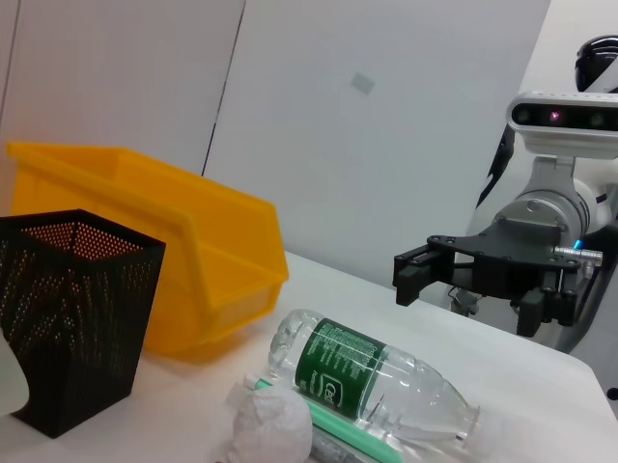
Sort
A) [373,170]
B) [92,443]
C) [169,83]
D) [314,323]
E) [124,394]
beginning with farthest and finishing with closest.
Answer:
[373,170]
[169,83]
[314,323]
[124,394]
[92,443]

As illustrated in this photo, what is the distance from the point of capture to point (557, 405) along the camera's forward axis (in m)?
0.590

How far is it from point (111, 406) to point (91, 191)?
0.538ft

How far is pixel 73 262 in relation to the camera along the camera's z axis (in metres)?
0.311

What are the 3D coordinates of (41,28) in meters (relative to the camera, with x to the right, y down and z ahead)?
(-0.226, -0.178, 0.514)

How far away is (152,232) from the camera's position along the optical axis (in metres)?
0.436

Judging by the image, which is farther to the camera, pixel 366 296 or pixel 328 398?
pixel 366 296

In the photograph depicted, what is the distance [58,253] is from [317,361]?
8.10 inches

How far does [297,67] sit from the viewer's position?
2.767ft

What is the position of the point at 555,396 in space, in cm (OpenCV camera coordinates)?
(26.1, 16.9, 61.2)

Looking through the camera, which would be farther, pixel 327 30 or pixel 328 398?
pixel 327 30

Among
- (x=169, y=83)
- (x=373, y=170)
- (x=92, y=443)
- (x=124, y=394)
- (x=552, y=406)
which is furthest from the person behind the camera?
(x=373, y=170)

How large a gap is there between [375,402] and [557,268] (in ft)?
0.514

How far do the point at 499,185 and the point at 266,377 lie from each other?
2265mm

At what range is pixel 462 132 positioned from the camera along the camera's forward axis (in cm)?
80.0

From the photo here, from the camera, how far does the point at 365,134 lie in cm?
83.1

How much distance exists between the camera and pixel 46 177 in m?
0.469

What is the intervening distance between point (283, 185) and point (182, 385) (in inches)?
19.18

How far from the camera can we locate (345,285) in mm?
773

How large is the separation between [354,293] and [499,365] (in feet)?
0.631

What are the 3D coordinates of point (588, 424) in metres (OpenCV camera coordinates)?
(0.273, 0.183, 0.567)

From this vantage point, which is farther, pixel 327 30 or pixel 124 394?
pixel 327 30

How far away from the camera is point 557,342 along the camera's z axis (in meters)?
2.124
